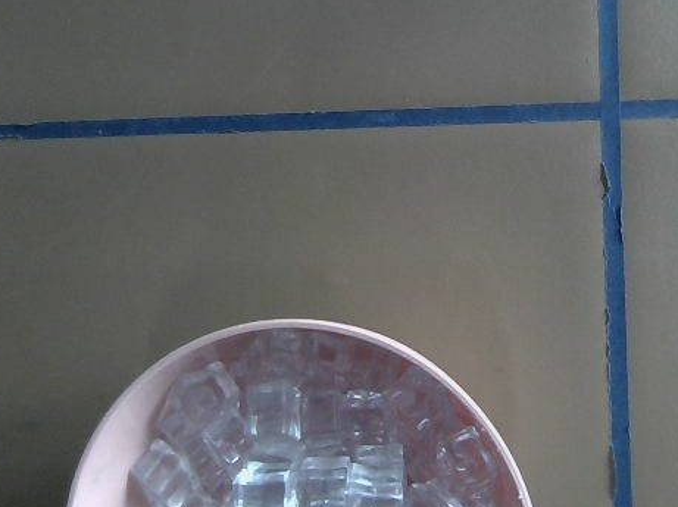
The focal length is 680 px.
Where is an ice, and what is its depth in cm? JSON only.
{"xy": [377, 470], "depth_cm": 30.9}
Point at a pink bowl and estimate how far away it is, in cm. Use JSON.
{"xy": [105, 503], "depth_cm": 31.2}
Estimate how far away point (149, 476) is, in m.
0.328
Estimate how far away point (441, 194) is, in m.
0.378
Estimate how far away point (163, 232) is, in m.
0.394
